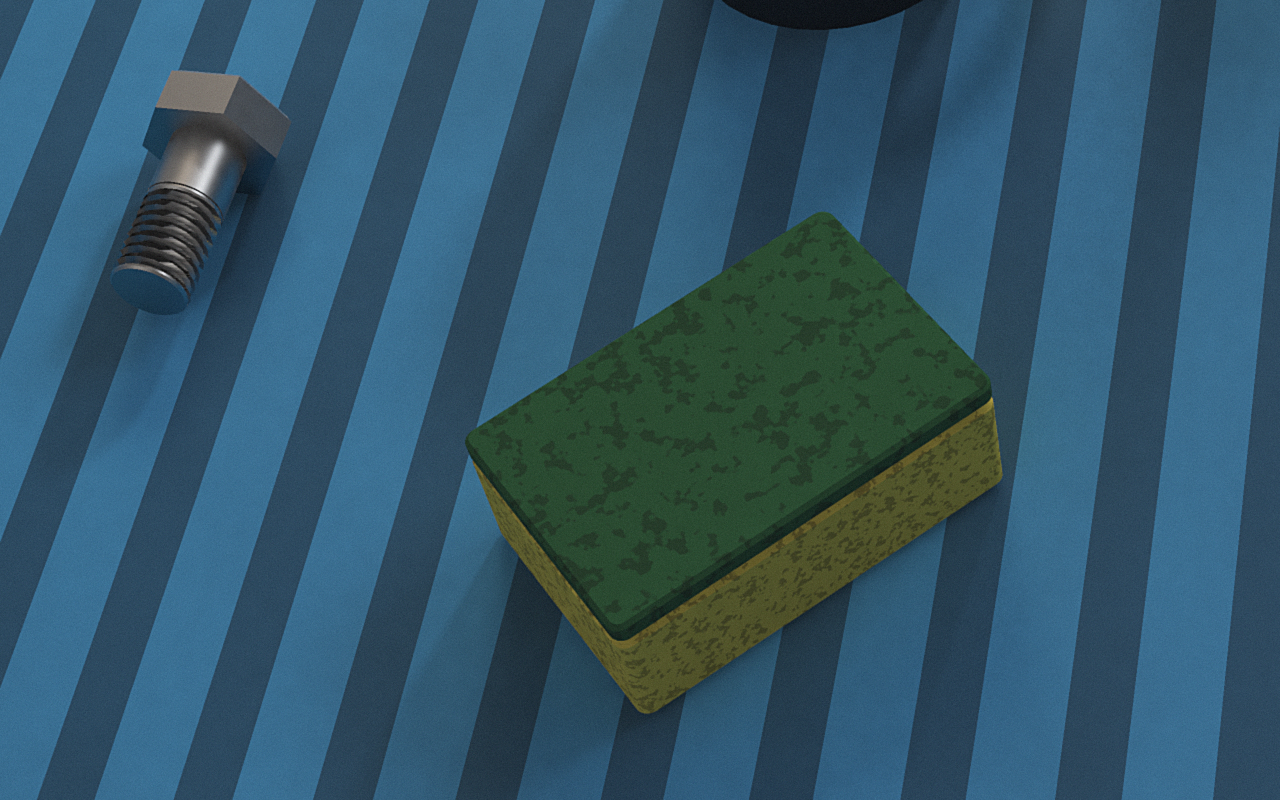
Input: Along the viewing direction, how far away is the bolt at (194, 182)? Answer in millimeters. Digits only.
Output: 666
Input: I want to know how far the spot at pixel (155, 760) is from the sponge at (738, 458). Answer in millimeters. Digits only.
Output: 144
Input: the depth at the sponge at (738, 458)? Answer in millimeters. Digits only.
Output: 577
